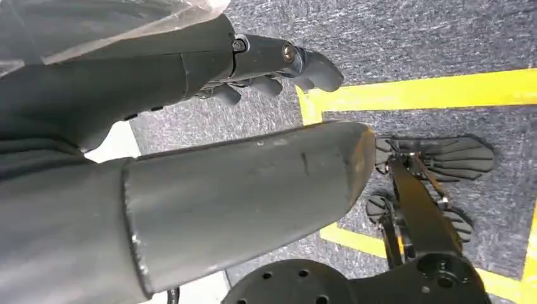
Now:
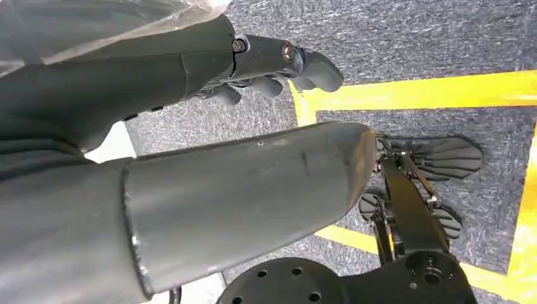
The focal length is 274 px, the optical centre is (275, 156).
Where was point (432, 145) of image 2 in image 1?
[442, 145]
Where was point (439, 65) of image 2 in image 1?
[448, 63]
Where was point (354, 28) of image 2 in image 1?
[360, 27]
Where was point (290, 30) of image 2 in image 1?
[295, 30]
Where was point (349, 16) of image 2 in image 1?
[355, 15]
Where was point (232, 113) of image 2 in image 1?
[237, 115]
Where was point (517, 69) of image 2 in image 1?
[530, 66]
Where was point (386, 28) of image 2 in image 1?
[393, 26]
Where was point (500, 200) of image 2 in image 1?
[514, 202]
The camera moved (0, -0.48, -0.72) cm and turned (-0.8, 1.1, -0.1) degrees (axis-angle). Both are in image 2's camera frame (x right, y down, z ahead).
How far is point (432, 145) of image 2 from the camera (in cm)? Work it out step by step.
Same point in image 1: (442, 145)
Lens distortion: small
Corrected for the turn = (442, 145) rotated by (0.8, -1.1, 0.1) degrees = (435, 142)
Disparity in x = 435 - 432 = 3 px, too small to triangulate
Depth ≈ 48.7 cm
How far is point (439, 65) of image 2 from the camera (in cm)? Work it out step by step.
Same point in image 1: (448, 63)
Lens distortion: small
Corrected for the turn = (448, 63) rotated by (0.8, -1.1, 0.1) degrees = (442, 60)
Disparity in y = 60 - 65 = -5 px, too small to triangulate
Depth ≈ 44.3 cm
